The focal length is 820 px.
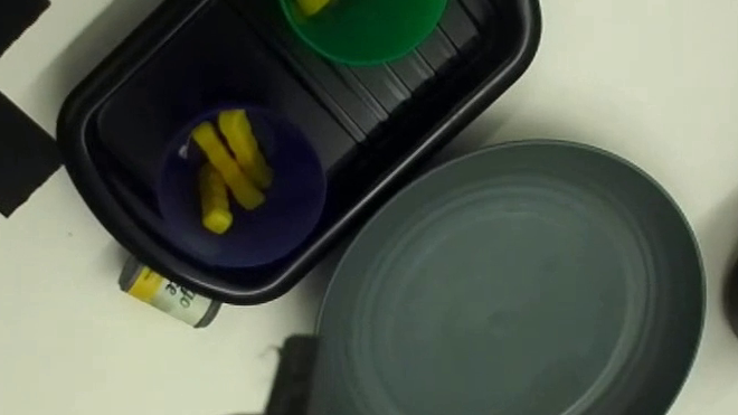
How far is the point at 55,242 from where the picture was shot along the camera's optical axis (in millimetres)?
454

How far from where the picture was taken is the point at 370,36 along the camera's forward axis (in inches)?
15.61

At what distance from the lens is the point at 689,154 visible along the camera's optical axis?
0.515m

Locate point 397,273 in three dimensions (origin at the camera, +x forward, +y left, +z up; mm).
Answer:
(492, -17, -40)

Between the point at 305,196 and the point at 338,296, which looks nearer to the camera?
the point at 305,196

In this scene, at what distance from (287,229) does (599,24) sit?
8.65 inches

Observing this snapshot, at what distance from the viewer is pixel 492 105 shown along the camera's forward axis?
0.479 metres

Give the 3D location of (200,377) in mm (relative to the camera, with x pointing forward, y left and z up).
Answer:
(496, 102, -104)

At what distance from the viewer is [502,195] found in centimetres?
49.1

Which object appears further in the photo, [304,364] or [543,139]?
[543,139]

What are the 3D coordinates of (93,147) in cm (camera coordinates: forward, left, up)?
(42.3, 14.0, 3.0)

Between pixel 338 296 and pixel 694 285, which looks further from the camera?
pixel 694 285

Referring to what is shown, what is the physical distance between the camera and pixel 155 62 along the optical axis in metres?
0.432

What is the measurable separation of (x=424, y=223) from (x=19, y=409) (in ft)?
0.860

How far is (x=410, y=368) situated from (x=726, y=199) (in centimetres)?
23.2

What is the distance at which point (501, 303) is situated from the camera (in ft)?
1.692

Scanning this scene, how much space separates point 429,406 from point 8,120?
0.301m

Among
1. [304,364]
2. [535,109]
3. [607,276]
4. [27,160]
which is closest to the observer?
[304,364]

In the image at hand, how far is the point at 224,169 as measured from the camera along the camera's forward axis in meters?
0.435

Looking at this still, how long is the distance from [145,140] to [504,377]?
0.889 feet

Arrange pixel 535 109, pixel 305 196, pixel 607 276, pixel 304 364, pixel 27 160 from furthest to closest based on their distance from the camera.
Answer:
pixel 607 276
pixel 535 109
pixel 27 160
pixel 305 196
pixel 304 364

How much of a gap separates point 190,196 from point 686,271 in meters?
0.304

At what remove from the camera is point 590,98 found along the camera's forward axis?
490 mm
